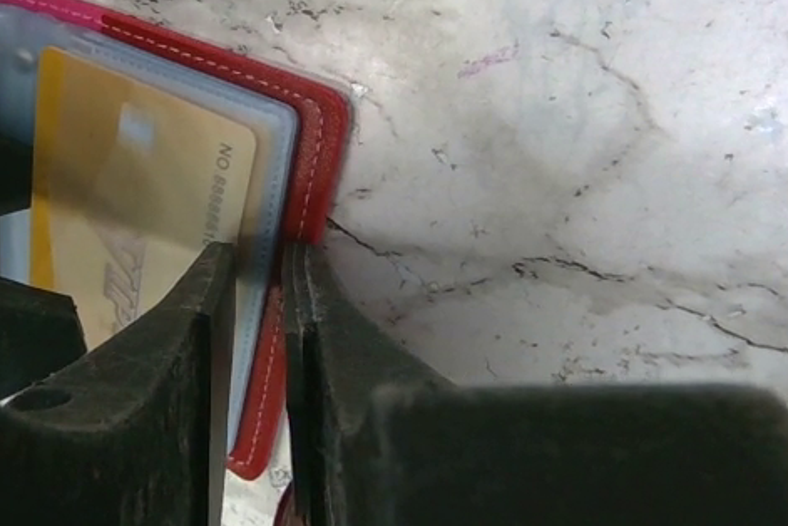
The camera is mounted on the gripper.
(1) Which side of the fingers is the gold credit card located at (141, 154) on, and how far over? No need to be exact.
Solution: Should be 3 centimeters to the left.
(2) Tell me how much farther the gripper must advance to line up with the gold credit card located at (141, 154). No need to be exact.
Solution: About 2 centimeters along the axis.
